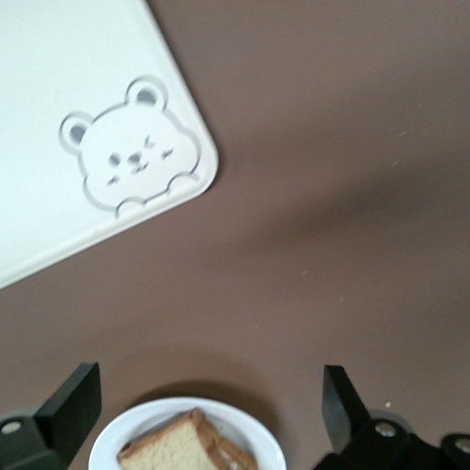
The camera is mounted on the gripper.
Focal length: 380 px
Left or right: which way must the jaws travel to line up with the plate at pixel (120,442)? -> left
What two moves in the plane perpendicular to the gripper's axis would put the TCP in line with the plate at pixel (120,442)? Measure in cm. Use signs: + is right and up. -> [-12.3, -20.4]
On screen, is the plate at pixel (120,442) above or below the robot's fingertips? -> below
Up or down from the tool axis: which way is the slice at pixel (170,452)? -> down
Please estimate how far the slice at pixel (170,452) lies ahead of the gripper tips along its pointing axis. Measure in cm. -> 21.7
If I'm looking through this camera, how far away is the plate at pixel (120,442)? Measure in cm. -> 42.9
